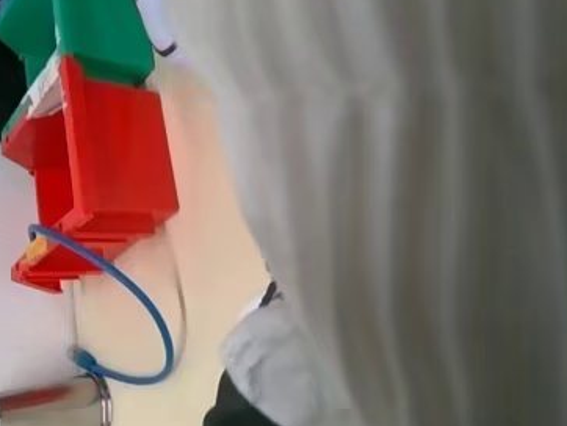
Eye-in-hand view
how far is it pixel (476, 18) to pixel (422, 146)
Give it in inches. Number only. 0.8
Determine the additional camera distance of pixel (69, 72) over pixel (476, 18). Give it in inches. Number only. 13.6
What is the Euclidean distance between pixel (563, 329) and pixel (69, 72)? Give it in inches. Number only. 16.3
Please give distance of pixel (13, 403) from pixel (411, 296). Give it in inches. Number only. 19.3
Figure out the depth difference between pixel (13, 403) and the closer pixel (563, 329)
Give it in inches. Number only. 16.3
Let me know the depth of pixel (384, 381). Give it in inches. Number only. 3.4
